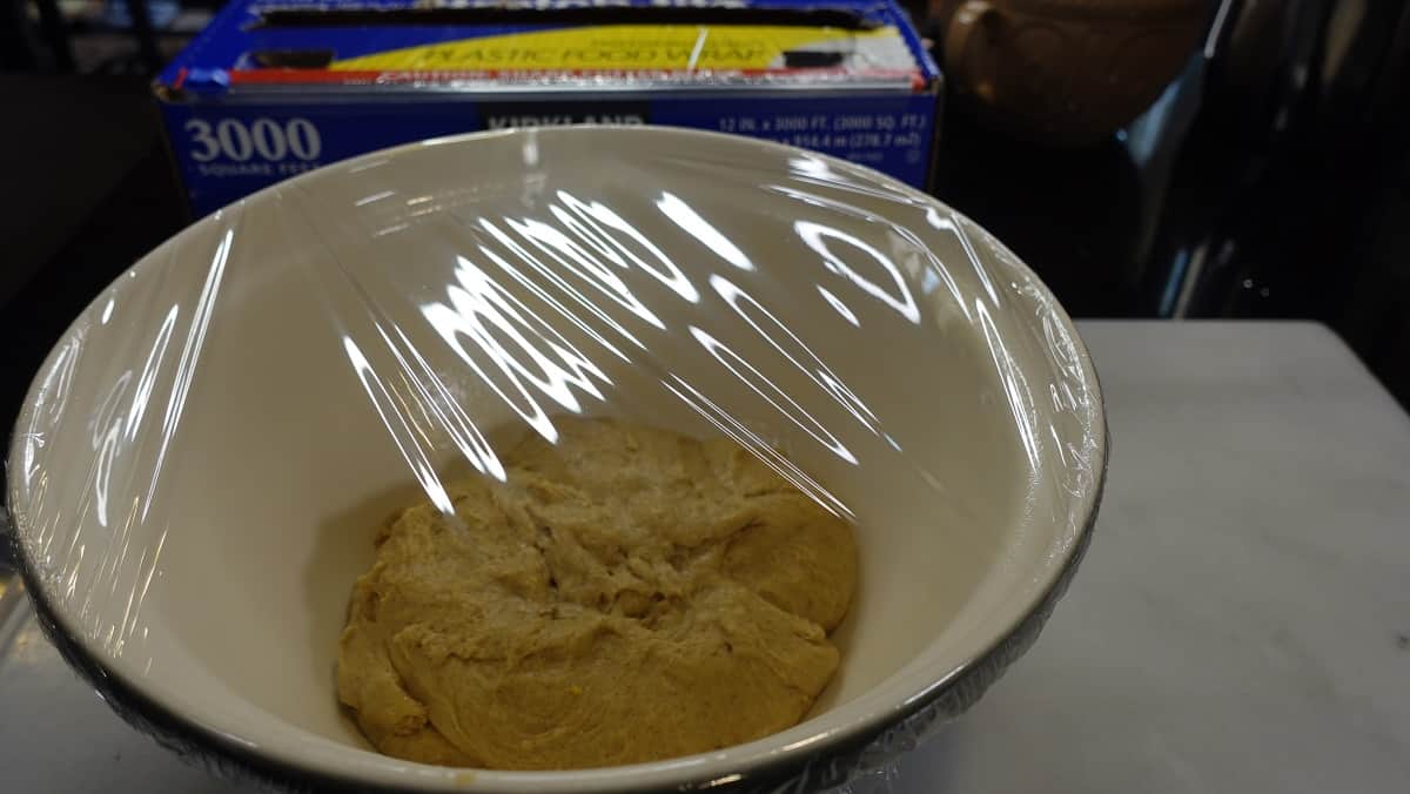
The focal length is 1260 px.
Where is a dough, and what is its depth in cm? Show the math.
Pixel: (597, 605)
Edges: (338, 655), (854, 554)
Span in pixels = sqrt((854 - 338)**2 + (655 - 554)**2) = 526 px
True span ~ 16.0 cm
Depth = focal length * true span / span in pixels = 1260 * 16.0 / 526 = 38.3 cm
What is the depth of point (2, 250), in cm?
57.6
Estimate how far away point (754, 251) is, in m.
0.442
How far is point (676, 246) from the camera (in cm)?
44.8
